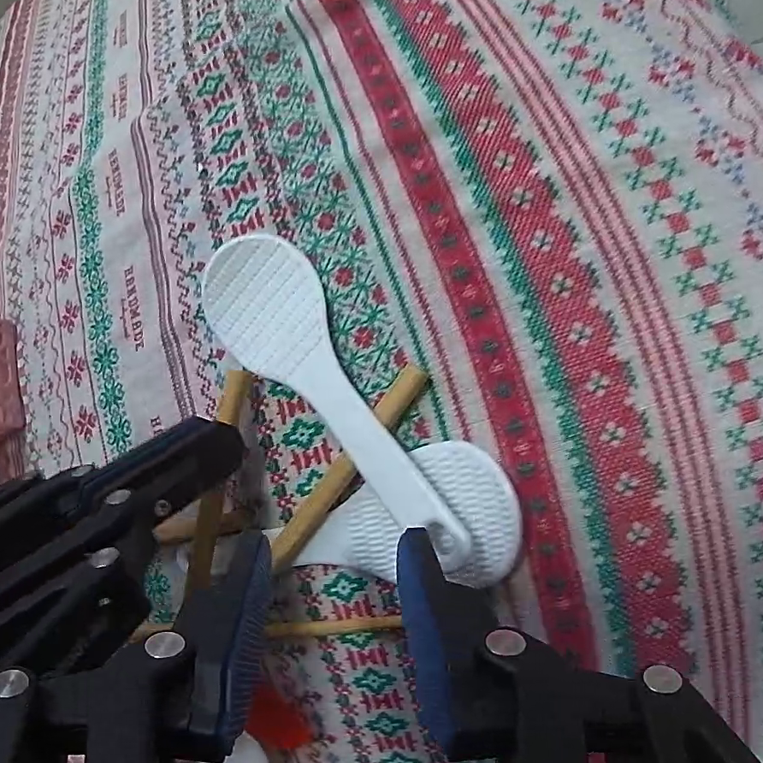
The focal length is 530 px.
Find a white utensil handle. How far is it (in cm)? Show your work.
Pixel: (387, 471)
Edges: (304, 361), (462, 566)
Span in the image = sqrt((462 - 304)^2 + (566 - 361)^2) = 259 px
Real span: about 8.2 cm
Distance = focal length * real span / span in the image = 530 * 8.2 / 259 = 16.8 cm
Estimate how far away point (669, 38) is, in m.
0.113
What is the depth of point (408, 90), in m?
0.160
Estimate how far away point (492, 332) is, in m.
0.150
